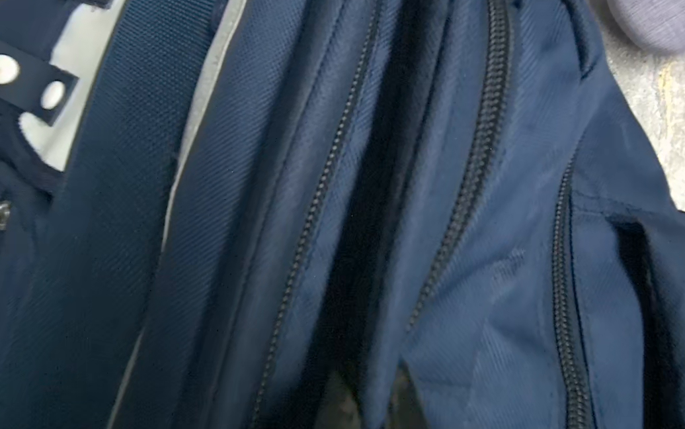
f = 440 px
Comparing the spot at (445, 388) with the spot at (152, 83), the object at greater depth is the spot at (152, 83).
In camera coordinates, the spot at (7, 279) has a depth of 267 mm.
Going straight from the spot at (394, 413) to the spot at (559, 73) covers 93 mm.
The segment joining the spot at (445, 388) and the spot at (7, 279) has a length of 265 mm.
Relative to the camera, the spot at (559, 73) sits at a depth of 116 mm.
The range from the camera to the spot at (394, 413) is 79 mm.
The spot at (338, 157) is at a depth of 88 mm.
